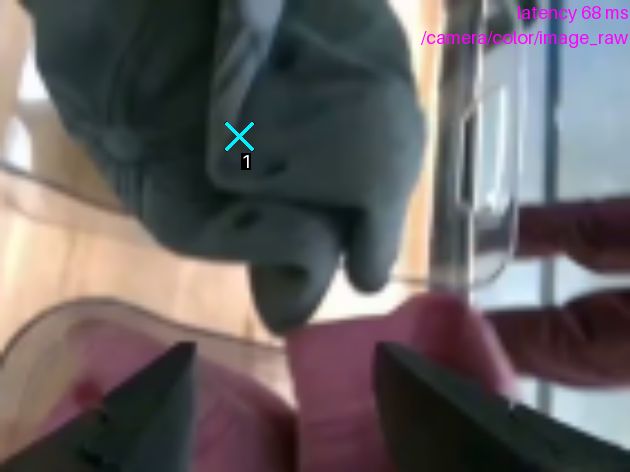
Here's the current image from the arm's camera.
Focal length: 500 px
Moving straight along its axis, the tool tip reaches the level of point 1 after 77 mm.
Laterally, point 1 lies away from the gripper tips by 13 mm to the left.
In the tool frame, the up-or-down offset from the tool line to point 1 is 40 mm up.
